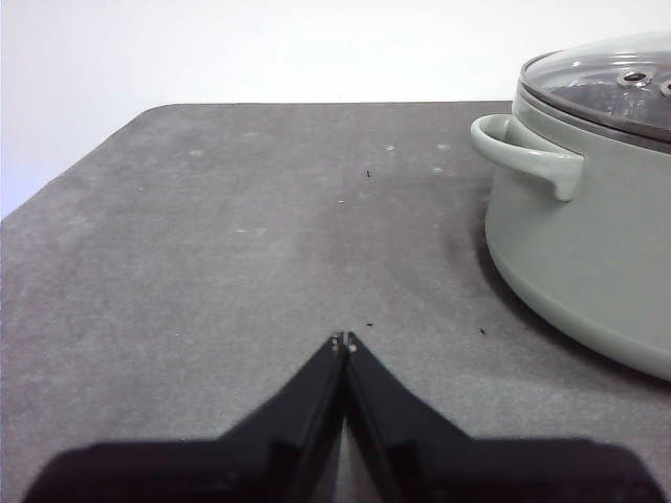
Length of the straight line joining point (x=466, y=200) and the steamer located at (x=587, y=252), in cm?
22.1 cm

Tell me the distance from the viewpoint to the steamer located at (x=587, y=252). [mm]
244 mm

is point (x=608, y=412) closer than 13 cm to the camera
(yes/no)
no

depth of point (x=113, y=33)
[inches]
27.8 in

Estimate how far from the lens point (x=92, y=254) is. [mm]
393 mm

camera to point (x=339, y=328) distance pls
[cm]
31.1 cm

